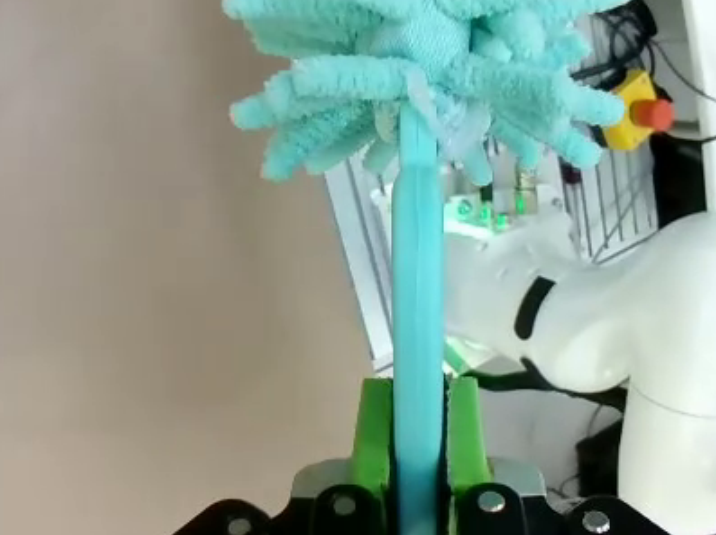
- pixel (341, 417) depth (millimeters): 556
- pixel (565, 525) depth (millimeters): 92
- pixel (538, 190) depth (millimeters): 714
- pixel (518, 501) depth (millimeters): 97
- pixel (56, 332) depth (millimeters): 438
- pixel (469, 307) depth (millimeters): 626
